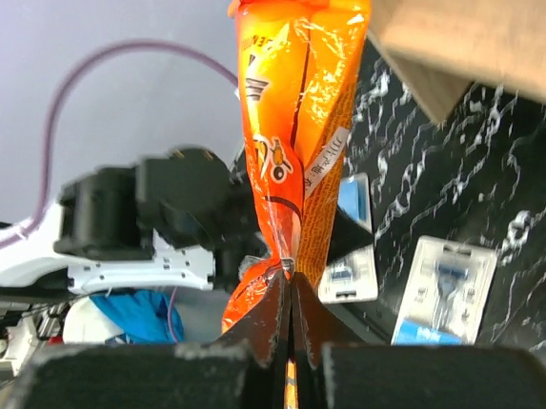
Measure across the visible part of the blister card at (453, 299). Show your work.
Actual size ≈ 10.1 cm
Edges: (406, 287), (483, 308)
Size in the image = √((483 − 406)² + (308 − 287)²) = 80 px
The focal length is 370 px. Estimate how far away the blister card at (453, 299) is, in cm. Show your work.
Depth = focal length × actual size / size in the image = 370 × 10.1 / 80 = 46.7 cm
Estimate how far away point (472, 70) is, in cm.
31.7
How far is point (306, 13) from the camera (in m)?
0.123
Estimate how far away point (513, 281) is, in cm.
45.1
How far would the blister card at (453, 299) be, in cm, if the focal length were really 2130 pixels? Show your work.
Depth = focal length × actual size / size in the image = 2130 × 10.1 / 80 = 268.9 cm
